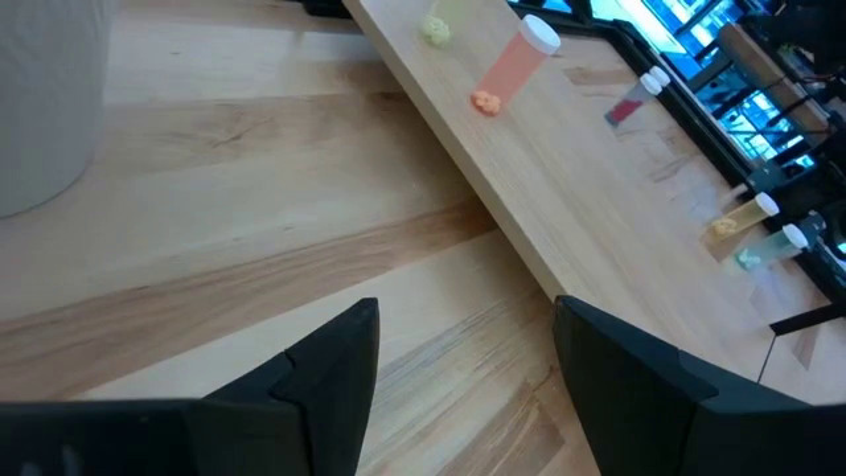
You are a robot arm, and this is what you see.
The white pot at (54,31) is placed, relative to the white cap at (538,33), to the left in this shot.
the white cap at (538,33) is the destination; in depth from the camera, the white pot at (54,31) goes farther
